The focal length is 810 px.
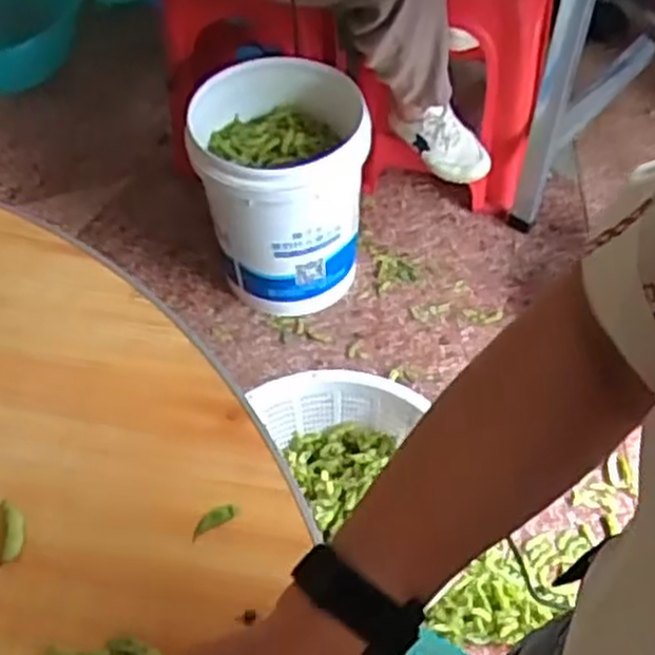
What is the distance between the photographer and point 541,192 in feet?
5.85

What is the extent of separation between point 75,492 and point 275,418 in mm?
726

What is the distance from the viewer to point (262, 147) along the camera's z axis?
4.818 ft

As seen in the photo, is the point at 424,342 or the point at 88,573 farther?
the point at 424,342

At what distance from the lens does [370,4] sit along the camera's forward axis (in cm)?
133.8

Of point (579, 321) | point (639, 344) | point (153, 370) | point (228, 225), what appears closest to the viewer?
point (639, 344)

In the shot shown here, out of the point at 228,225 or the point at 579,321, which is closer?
the point at 579,321

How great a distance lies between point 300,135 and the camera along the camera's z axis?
147.2 centimetres

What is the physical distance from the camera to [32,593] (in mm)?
486

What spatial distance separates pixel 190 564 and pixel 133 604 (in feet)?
0.14

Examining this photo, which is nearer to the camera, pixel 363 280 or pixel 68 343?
pixel 68 343

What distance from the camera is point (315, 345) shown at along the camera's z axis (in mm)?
1584

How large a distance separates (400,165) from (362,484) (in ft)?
2.83

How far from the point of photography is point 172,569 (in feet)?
1.64

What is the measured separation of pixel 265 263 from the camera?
1498mm

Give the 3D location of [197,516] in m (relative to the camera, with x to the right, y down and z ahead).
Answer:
(-0.086, 0.125, 0.522)

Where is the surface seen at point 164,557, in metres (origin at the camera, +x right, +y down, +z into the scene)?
(-0.105, 0.148, 0.507)

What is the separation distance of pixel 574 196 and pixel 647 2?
0.52 metres

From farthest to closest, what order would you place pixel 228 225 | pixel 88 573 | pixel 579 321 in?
pixel 228 225
pixel 88 573
pixel 579 321

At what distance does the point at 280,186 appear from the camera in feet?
4.38

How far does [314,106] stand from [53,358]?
1.06m

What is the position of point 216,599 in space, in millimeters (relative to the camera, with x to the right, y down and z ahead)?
(-69, 169, 486)

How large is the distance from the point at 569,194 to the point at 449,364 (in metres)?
0.55
